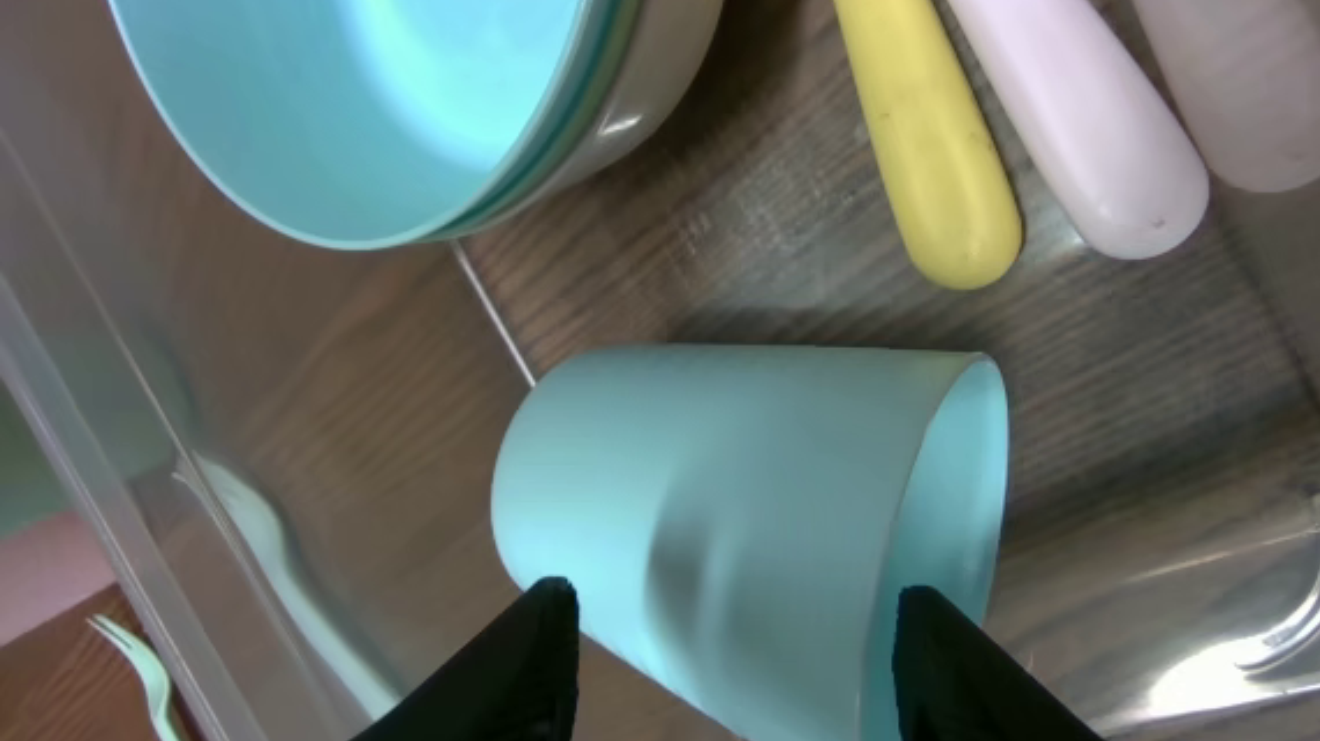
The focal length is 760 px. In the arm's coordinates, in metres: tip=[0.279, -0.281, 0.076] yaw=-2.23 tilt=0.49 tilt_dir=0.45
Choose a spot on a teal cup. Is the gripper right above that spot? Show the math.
Teal cup: at (744, 485)
Where the gripper would land: (781, 559)
Gap right in the image: about -0.009 m
Gap up in the image: about 0.007 m
Image right, in the arm's axes = (cos(yaw), sin(yaw)) = (cos(-2.23), sin(-2.23)) = (-0.612, -0.790)
Image up, in the arm's axes = (-sin(yaw), cos(yaw)) = (0.790, -0.612)
Move = gap right * image right + gap up * image up = -0.009 * (-0.612, -0.790) + 0.007 * (0.790, -0.612) = (0.011, 0.003) m
Target = tip + move = (0.279, -0.281) + (0.011, 0.003) = (0.290, -0.278) m
Length of the move = sqrt(0.011^2 + 0.003^2) = 0.011 m
Lined up (within 0.02 m)? 0.011 < 0.02, so yes
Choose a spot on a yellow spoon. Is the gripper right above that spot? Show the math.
Yellow spoon: at (943, 179)
Where the gripper would land: (781, 559)
Gap right in the image: about 0.008 m
Gap up in the image: about 0.053 m
Image right, in the arm's axes = (cos(yaw), sin(yaw)) = (cos(-2.23), sin(-2.23)) = (-0.612, -0.790)
Image up, in the arm's axes = (-sin(yaw), cos(yaw)) = (0.790, -0.612)
Move = gap right * image right + gap up * image up = 0.008 * (-0.612, -0.790) + 0.053 * (0.790, -0.612) = (0.037, -0.039) m
Target = tip + move = (0.279, -0.281) + (0.037, -0.039) = (0.316, -0.320) m
Length of the move = sqrt(0.037^2 + (-0.039)^2) = 0.054 m
Lined up (within 0.02 m)? 0.054 >= 0.02, so no
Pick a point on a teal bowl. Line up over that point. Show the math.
Teal bowl: at (367, 59)
Where the gripper would land: (781, 559)
Gap right in the image: about -0.127 m
Gap up in the image: about 0.080 m
Image right, in the arm's axes = (cos(yaw), sin(yaw)) = (cos(-2.23), sin(-2.23)) = (-0.612, -0.790)
Image up, in the arm's axes = (-sin(yaw), cos(yaw)) = (0.790, -0.612)
Move = gap right * image right + gap up * image up = -0.127 * (-0.612, -0.790) + 0.080 * (0.790, -0.612) = (0.141, 0.051) m
Target = tip + move = (0.279, -0.281) + (0.141, 0.051) = (0.420, -0.230) m
Length of the move = sqrt(0.141^2 + 0.051^2) = 0.150 m
Already lined up (within 0.02 m)? 0.150 >= 0.02, so no
